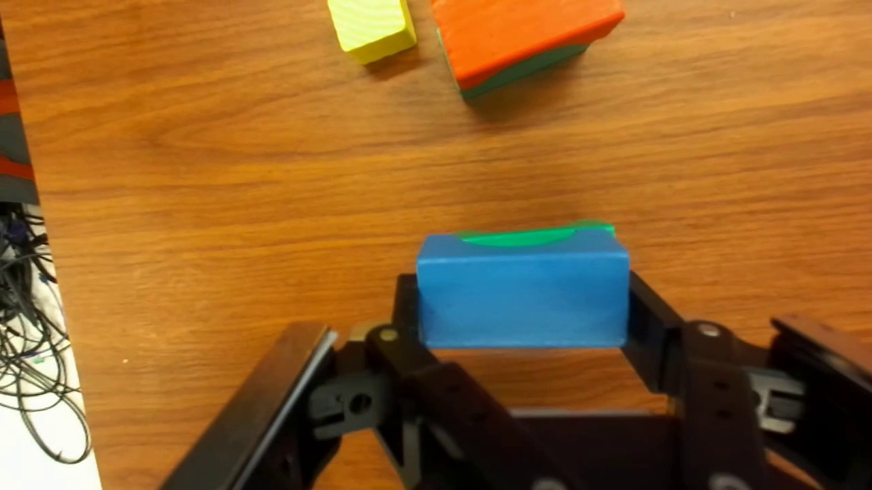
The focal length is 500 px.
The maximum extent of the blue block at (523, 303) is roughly 62 millimeters.
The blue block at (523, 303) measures 39 millimeters across.
